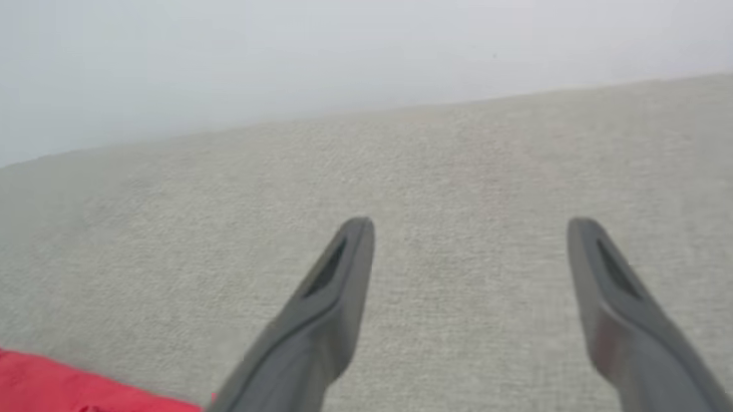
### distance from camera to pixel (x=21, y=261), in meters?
Maybe 0.440 m.

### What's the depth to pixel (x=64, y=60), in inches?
Its depth is about 30.3 in.

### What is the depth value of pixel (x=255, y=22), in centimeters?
Pixel (x=255, y=22) sits about 62.6 cm away.

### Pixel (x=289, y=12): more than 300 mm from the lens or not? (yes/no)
Yes.

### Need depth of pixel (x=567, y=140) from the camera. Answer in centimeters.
32.5 cm, roughly.

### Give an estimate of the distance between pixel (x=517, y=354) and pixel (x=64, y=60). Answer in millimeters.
Just about 787 mm.

